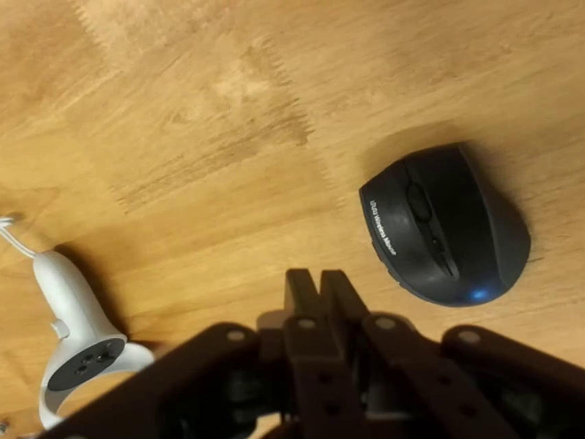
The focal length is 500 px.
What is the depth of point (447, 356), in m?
0.12
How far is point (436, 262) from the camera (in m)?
0.25
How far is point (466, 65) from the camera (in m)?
0.23
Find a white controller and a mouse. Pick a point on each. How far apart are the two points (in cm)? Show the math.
White controller: pixel (76, 305), depth ≈ 35.6 cm
Mouse: pixel (449, 228), depth ≈ 24.4 cm
Offset in the image plane ≈ 22.0 cm
Depth offset = 35.6 − 24.4 = 11.2 cm
Straight-line distance = √(offset in the image plane² + depth offset²) = √(22.0² + 11.2²) = 24.7 cm
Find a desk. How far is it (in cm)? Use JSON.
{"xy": [192, 121], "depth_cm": 28.2}
